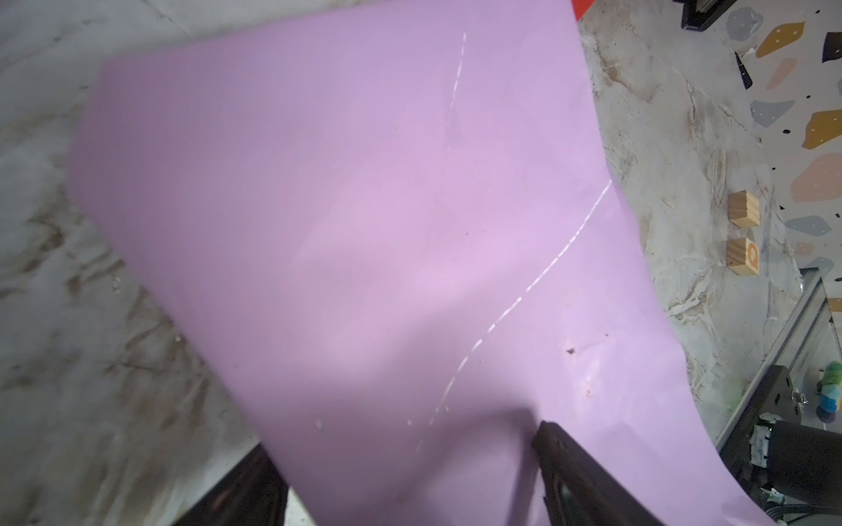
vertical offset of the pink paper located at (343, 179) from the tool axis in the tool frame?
It's 2.9 inches up in the gripper's frame.
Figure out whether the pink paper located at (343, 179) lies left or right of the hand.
The answer is left.
